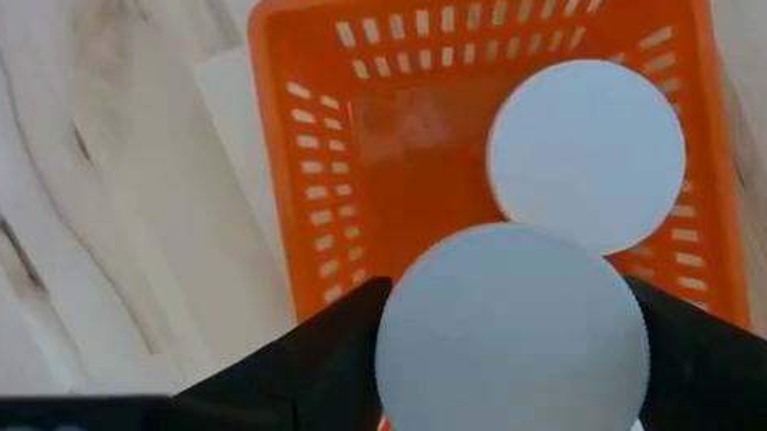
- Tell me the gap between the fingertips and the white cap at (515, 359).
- About 2.5 cm
